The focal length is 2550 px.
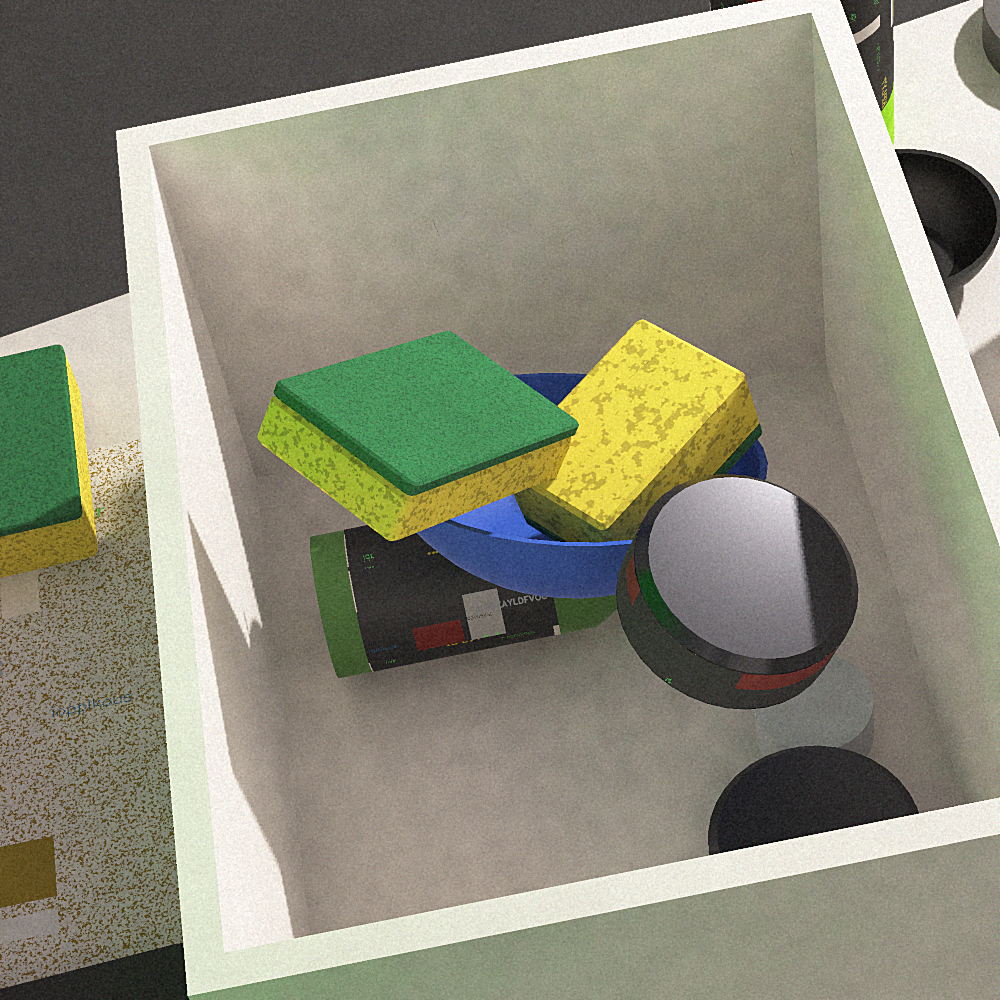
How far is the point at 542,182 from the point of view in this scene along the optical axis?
1.086 metres

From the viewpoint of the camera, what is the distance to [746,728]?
3.558 ft

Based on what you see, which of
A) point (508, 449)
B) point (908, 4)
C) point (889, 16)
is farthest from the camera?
point (908, 4)

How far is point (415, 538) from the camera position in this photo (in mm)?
1090

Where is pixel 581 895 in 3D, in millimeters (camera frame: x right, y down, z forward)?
(25, 124, 798)

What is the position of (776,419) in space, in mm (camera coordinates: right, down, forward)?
(129, -37, 1187)

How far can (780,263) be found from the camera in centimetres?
114.7

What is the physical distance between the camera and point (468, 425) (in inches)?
37.14

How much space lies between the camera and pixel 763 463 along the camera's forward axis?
1.030 metres

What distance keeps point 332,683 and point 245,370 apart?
147 mm

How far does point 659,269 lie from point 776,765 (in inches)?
9.42

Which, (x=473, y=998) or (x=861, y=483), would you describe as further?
(x=861, y=483)

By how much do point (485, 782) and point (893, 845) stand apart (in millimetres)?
318

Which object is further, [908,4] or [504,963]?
[908,4]

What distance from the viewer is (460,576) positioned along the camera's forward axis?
108.1 centimetres

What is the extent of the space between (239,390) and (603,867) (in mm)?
278

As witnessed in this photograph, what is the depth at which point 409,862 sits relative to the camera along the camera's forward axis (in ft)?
3.494
